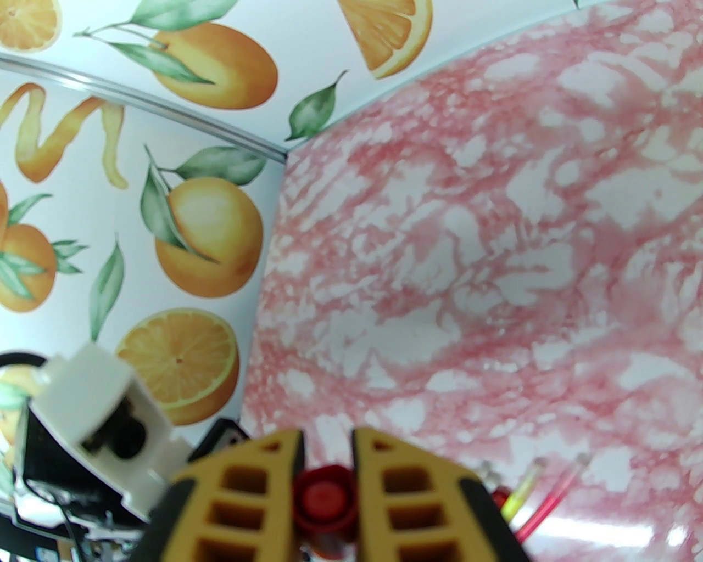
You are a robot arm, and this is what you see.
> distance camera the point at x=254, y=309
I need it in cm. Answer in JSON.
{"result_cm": 85.6}
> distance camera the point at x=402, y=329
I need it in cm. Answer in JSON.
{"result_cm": 42.9}
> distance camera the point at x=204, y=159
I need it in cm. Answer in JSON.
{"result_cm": 79.7}
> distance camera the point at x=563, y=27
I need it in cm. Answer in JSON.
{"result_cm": 29.9}
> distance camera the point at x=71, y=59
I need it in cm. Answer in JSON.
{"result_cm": 52.7}
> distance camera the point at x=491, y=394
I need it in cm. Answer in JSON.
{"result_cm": 31.1}
